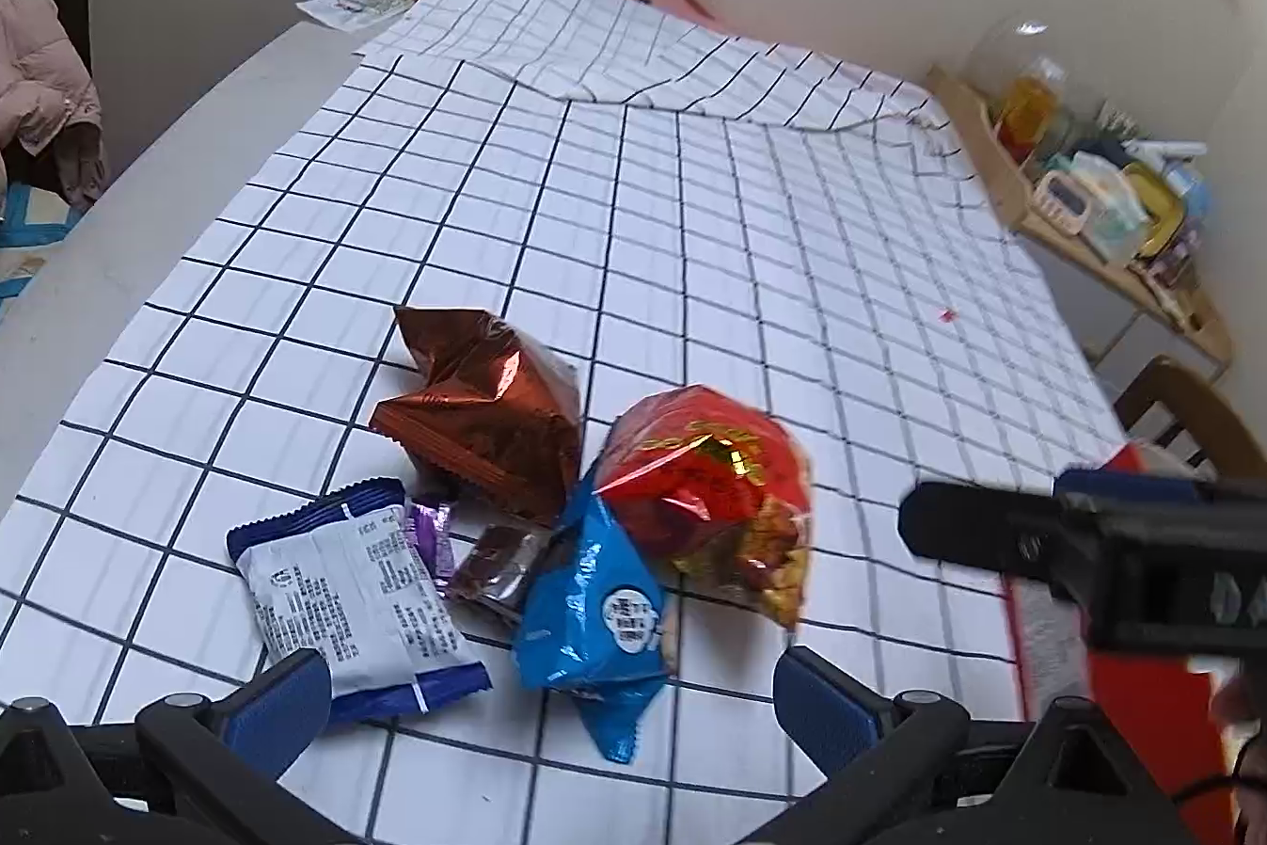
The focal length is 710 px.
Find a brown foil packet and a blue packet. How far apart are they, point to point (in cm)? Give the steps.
Brown foil packet: at (495, 414), depth ≈ 24.0 cm
Blue packet: at (333, 575), depth ≈ 21.9 cm
Difference across the image ≈ 7.4 cm
Depth difference = 24.0 - 21.9 = 2.1 cm
Total distance = sqrt(difference across the image^2 + depth difference^2) = sqrt(7.4^2 + 2.1^2) = 7.7 cm
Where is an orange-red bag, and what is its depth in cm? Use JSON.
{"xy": [704, 482], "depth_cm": 22.9}
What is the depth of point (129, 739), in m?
0.083
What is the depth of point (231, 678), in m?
0.208
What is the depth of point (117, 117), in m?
0.891
